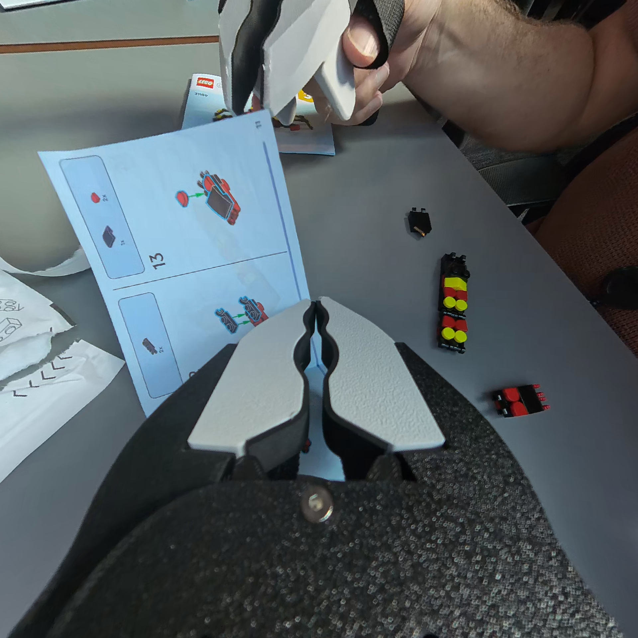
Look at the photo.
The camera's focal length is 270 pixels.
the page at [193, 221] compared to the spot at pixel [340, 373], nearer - the spot at pixel [340, 373]
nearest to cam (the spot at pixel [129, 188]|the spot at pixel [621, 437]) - the spot at pixel [129, 188]
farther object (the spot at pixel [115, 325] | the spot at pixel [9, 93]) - the spot at pixel [9, 93]
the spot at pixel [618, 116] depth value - 26.0 centimeters
